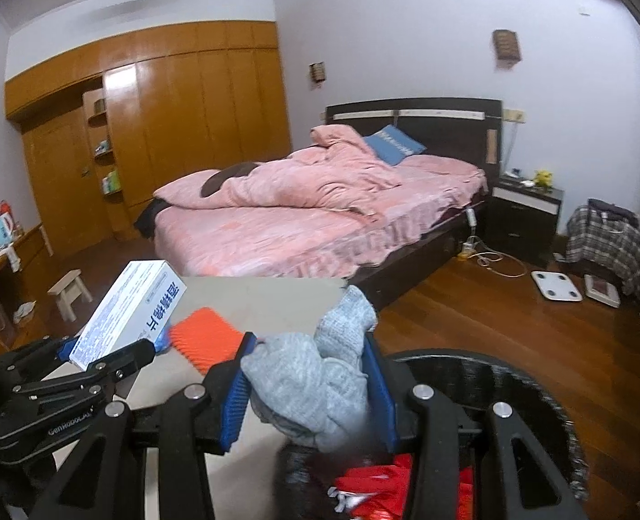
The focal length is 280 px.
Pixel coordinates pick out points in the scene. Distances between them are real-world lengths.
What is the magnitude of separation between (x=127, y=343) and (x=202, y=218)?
120.6 centimetres

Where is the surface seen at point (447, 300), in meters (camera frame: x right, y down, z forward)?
(0.621, 0.192, 1.230)

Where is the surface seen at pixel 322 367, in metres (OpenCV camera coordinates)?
(0.001, 0.041, 0.101)

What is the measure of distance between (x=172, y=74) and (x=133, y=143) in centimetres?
92.2

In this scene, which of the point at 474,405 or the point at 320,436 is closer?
the point at 320,436

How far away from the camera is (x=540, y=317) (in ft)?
3.281

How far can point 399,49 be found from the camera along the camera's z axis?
186.2cm

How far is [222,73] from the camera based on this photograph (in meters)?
2.673

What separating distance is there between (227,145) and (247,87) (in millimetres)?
827

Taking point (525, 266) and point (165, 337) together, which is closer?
point (165, 337)

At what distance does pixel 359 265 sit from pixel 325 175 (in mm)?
413

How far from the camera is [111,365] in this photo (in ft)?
0.386

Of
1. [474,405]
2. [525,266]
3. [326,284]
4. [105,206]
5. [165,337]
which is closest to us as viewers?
[474,405]

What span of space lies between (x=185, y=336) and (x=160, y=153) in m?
3.008

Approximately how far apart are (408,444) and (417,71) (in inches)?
101.48

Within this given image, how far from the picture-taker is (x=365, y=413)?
9.4 cm

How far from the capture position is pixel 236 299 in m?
0.531

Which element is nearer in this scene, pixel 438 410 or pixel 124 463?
pixel 124 463

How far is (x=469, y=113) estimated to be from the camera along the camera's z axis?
164.1cm

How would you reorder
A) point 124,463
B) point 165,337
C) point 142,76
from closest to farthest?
1. point 124,463
2. point 165,337
3. point 142,76

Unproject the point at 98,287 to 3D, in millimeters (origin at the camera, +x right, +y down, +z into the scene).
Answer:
(-1870, 208, 1775)

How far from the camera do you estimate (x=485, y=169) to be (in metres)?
1.717

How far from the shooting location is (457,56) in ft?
4.974
